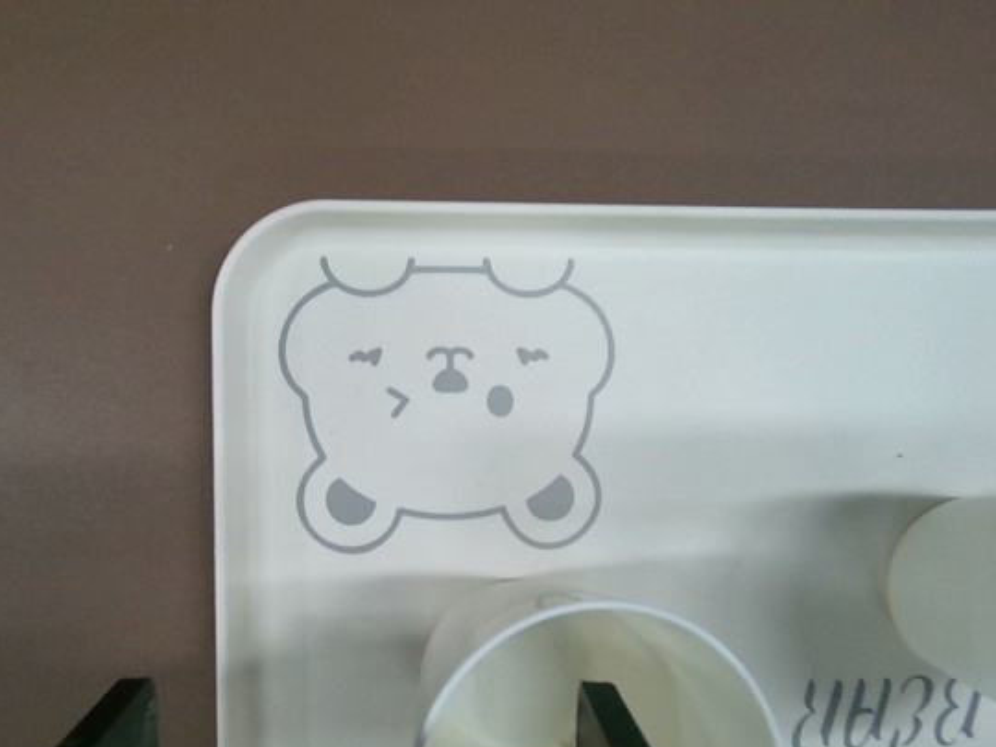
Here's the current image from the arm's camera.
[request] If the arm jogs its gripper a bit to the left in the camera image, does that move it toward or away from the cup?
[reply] Away from.
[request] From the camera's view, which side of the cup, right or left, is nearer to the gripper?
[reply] Left.
